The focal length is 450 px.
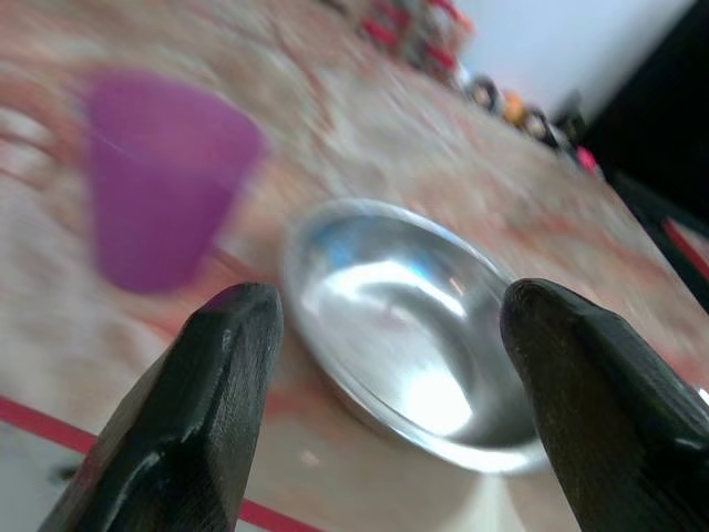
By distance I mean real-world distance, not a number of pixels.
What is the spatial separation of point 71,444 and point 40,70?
10.91 inches

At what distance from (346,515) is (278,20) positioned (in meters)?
0.710

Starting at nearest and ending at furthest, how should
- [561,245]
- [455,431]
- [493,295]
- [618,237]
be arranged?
[455,431] → [493,295] → [561,245] → [618,237]

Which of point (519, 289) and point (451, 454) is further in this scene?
point (451, 454)

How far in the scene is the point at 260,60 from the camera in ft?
1.678

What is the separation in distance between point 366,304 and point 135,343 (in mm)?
117

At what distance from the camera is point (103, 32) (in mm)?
392

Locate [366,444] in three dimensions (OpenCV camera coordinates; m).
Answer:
(0.003, 0.076, 0.194)

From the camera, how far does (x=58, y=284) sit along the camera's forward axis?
19.1cm

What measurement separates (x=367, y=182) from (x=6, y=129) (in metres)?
0.252

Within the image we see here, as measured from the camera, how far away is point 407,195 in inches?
16.20

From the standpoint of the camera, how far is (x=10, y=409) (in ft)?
0.491

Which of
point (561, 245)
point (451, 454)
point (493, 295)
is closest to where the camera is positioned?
point (451, 454)

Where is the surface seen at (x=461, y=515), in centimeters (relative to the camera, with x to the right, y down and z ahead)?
(4.4, 10.5, 19.2)

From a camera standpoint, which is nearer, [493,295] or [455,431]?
[455,431]

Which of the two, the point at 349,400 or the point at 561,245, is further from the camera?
the point at 561,245

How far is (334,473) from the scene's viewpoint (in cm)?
18.0

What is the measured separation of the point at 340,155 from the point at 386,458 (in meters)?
0.288

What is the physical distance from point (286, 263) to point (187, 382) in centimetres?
15.6

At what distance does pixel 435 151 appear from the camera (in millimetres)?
547

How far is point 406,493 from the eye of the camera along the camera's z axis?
0.614 feet

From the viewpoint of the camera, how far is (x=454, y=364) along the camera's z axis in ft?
0.852

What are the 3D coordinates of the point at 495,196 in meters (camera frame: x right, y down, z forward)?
(0.161, -0.086, 0.528)
